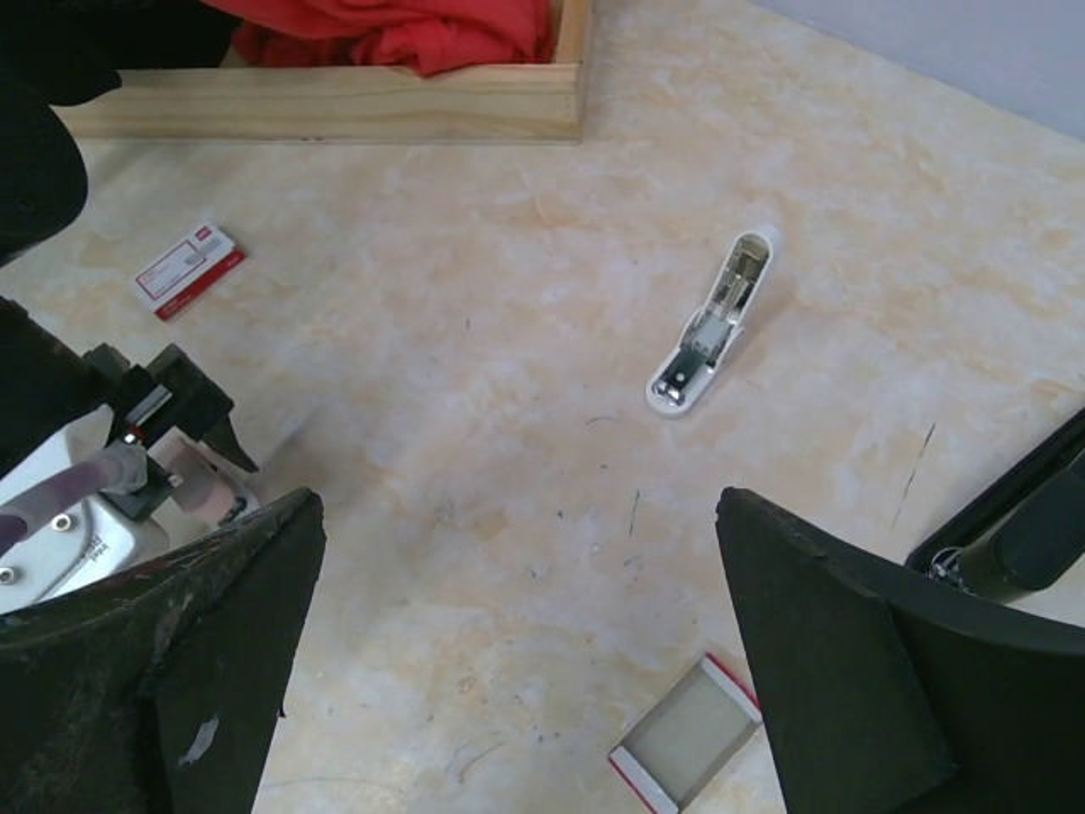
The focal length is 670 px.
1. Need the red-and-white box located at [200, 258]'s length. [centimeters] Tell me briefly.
Physically, the red-and-white box located at [200, 258] is about 7 cm in length.
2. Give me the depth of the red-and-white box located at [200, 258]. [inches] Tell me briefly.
The red-and-white box located at [200, 258] lies at roughly 17 in from the camera.
